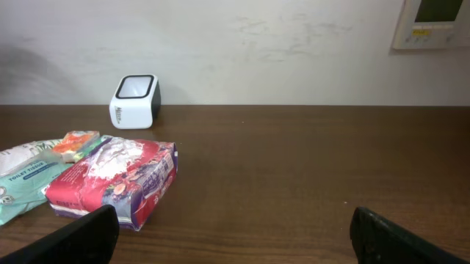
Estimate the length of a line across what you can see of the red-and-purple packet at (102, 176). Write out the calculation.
Physical size ≈ 13.0 cm
Edges: (67, 169), (167, 189)
Size in pixels = sqrt((167 - 67)^2 + (189 - 169)^2) = 102 px
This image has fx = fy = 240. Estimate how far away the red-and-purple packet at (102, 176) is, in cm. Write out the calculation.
Depth = focal length * physical size / size in pixels = 240 * 13.0 / 102 = 30.6 cm
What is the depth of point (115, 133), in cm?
50.8
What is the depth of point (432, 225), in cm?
29.0
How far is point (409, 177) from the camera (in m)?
0.367
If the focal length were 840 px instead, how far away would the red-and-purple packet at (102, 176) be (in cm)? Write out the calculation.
Depth = focal length * physical size / size in pixels = 840 * 13.0 / 102 = 107.1 cm
